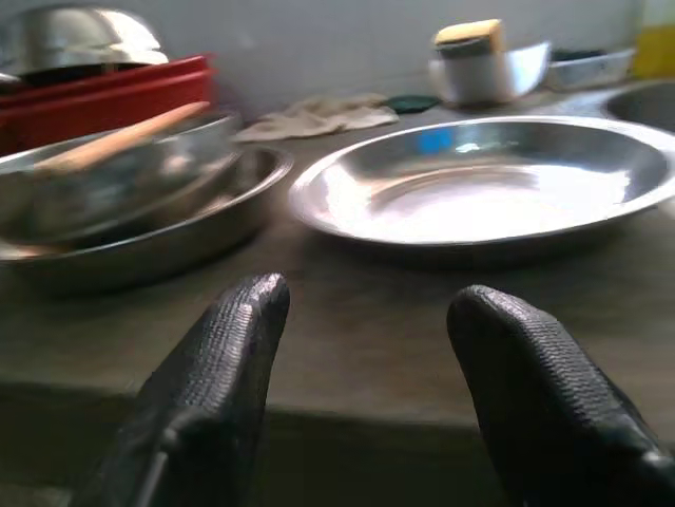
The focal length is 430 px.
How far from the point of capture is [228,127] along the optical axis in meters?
0.242

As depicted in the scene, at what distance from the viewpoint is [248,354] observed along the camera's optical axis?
6.7cm

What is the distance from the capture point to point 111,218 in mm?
198

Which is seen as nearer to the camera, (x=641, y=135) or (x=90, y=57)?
(x=641, y=135)

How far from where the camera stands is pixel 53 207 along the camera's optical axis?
19.6 cm

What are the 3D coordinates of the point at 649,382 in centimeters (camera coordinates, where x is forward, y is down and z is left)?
(11.7, 3.6, -8.4)

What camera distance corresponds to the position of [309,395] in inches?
5.27

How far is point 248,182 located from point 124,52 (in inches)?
12.84

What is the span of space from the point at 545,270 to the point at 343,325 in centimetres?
8.6

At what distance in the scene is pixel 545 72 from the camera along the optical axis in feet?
1.655

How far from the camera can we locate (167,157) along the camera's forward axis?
0.206m

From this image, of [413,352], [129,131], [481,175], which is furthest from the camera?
[481,175]

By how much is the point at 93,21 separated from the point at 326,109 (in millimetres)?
295

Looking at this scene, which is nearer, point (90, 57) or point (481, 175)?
point (481, 175)

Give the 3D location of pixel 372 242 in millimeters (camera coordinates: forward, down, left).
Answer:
(168, -3, -12)

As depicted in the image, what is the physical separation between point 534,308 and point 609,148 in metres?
0.196

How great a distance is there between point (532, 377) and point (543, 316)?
1.5cm

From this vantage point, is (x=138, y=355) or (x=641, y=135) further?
(x=641, y=135)

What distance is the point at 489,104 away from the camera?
19.73 inches

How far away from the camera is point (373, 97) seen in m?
0.608

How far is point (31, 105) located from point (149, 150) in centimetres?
34.9

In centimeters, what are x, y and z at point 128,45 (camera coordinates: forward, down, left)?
(49.4, -23.7, 25.0)

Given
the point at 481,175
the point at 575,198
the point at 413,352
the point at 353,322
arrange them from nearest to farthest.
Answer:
the point at 413,352, the point at 353,322, the point at 575,198, the point at 481,175
